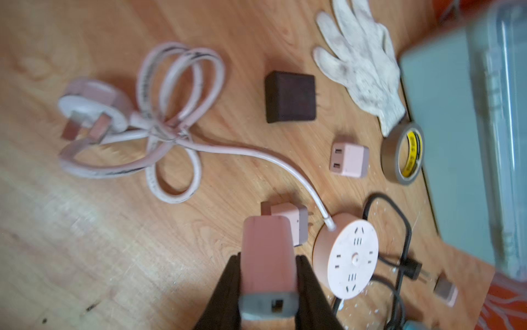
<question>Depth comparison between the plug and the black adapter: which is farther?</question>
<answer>The black adapter</answer>
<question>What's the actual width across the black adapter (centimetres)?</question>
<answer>About 5.5 cm</answer>
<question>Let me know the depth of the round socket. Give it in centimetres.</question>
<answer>About 23.9 cm</answer>
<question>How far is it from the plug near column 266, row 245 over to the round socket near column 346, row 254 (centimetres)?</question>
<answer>About 20.2 cm</answer>
